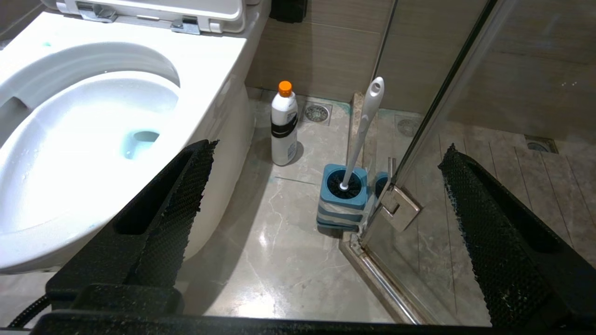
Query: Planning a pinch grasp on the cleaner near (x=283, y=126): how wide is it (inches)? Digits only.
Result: 2.9
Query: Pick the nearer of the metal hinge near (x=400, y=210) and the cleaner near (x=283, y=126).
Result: metal hinge
